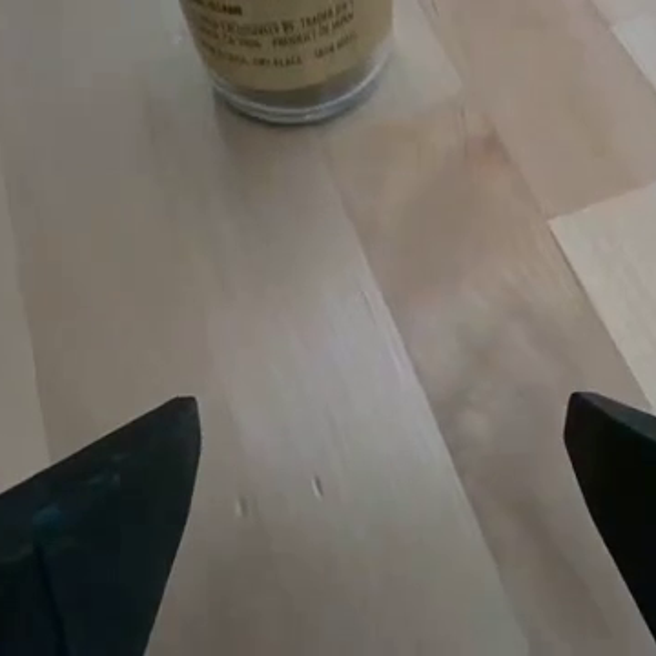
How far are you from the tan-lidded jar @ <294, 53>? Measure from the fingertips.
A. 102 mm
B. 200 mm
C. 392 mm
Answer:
A
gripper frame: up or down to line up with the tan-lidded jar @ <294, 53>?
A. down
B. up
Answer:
B
